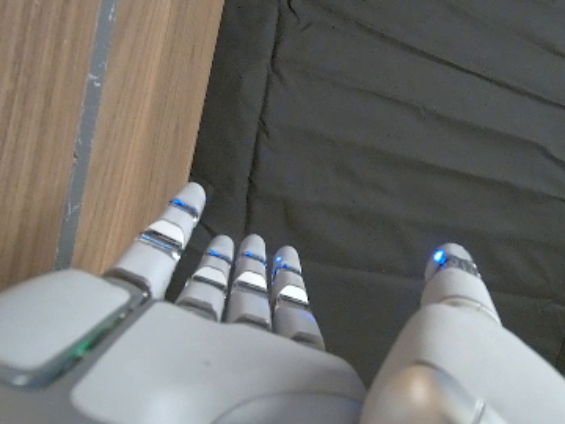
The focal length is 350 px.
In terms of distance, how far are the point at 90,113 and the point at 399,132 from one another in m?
0.512

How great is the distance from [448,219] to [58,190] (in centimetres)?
61.2

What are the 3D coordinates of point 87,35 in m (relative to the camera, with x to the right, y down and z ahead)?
(-0.106, -0.089, 0.212)

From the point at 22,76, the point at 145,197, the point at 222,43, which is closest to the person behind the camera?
the point at 22,76

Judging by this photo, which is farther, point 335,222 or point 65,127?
point 335,222

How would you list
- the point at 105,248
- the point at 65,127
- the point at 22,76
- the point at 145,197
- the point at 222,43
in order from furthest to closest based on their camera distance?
the point at 222,43 > the point at 145,197 > the point at 105,248 > the point at 65,127 > the point at 22,76

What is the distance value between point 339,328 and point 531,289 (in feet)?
1.368

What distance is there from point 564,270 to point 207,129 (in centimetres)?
74.8

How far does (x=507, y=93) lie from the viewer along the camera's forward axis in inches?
25.06

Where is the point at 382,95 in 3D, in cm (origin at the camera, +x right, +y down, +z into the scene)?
(17.8, -18.8, 60.8)

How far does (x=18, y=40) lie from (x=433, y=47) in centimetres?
63.0

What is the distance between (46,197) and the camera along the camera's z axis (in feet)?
0.663

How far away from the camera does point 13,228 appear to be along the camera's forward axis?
181mm

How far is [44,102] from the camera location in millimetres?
189

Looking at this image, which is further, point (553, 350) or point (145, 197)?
point (553, 350)

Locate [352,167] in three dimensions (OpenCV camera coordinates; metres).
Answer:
(0.125, -0.071, 0.605)

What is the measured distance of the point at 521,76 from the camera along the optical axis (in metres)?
0.638

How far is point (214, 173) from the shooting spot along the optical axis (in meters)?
0.560

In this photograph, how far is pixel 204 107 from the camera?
21.86 inches

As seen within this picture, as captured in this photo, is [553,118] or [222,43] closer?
[222,43]

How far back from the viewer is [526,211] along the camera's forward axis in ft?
2.135

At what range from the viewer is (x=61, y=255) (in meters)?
0.225

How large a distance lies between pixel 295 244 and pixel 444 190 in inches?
11.78
